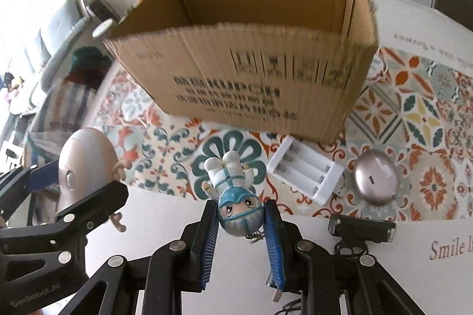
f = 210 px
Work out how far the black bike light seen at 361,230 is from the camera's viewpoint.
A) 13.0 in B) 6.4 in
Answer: B)
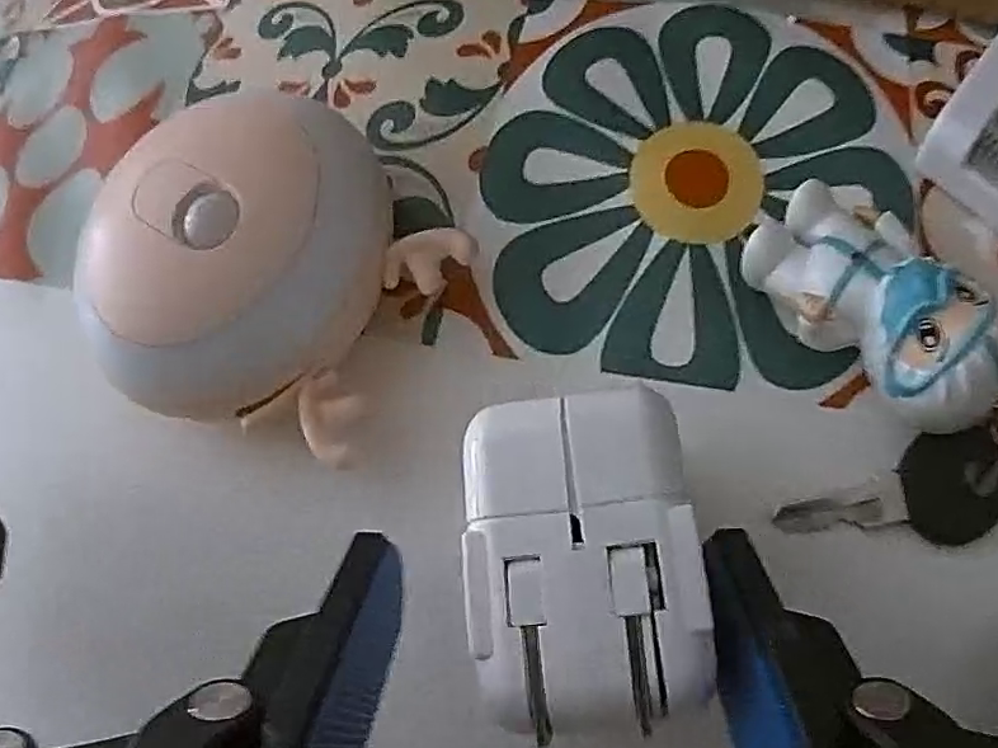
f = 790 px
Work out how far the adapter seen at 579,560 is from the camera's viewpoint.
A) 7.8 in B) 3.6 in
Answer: B)
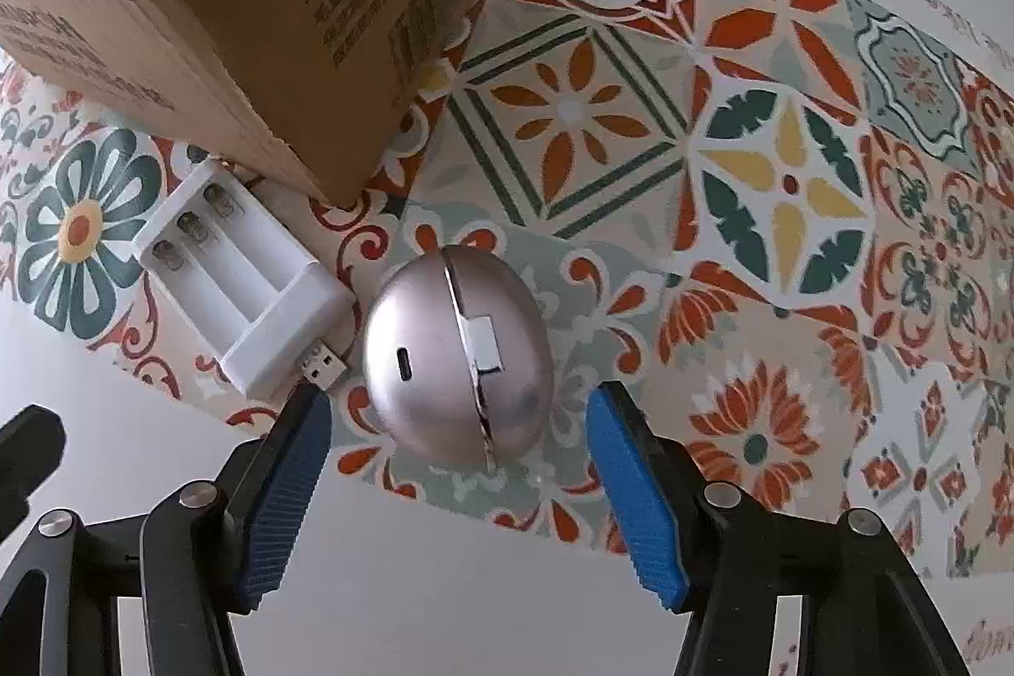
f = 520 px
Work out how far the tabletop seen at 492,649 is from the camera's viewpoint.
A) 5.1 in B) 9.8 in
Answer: A)
